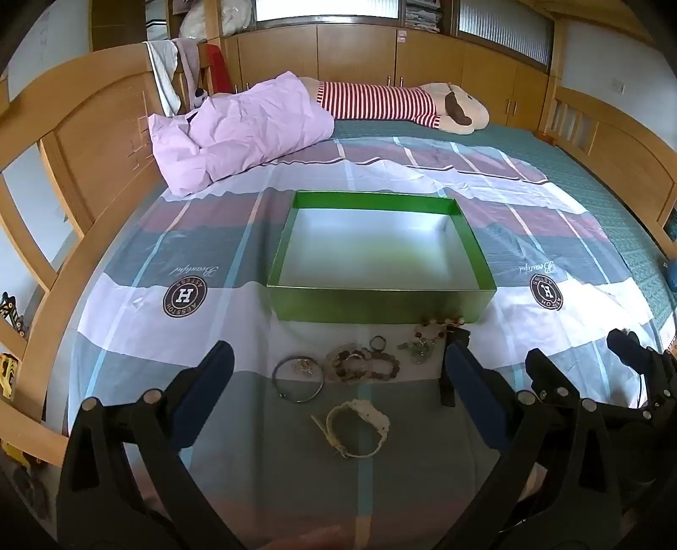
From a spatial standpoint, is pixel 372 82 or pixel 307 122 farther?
pixel 372 82

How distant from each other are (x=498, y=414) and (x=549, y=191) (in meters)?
0.888

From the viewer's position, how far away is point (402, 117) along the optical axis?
3.186 feet

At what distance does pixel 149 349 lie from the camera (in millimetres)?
290

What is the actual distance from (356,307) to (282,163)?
0.516m

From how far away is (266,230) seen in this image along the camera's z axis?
0.459 m

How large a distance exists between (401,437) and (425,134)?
3.204 ft

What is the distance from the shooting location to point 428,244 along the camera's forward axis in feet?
1.421

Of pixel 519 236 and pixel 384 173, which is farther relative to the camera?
pixel 384 173

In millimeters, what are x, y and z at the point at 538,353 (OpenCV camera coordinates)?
(124, 53, 120)

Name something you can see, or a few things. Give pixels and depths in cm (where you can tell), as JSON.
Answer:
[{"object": "bed sheet", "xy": [127, 330], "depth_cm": 30.6}, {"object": "green box", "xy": [381, 305], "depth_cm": 29.7}, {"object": "bead bracelets", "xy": [364, 364]}, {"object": "bangle", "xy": [298, 379]}, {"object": "white watch", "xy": [360, 427], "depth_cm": 24.0}]

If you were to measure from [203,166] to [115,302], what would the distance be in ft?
1.229

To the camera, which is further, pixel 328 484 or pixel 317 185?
pixel 317 185

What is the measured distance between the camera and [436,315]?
12.28 inches

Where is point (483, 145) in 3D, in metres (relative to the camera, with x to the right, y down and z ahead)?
(0.583, -0.492, 0.839)

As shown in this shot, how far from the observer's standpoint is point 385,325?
32.8 centimetres

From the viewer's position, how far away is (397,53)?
0.929m

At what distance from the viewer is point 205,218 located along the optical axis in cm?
49.3
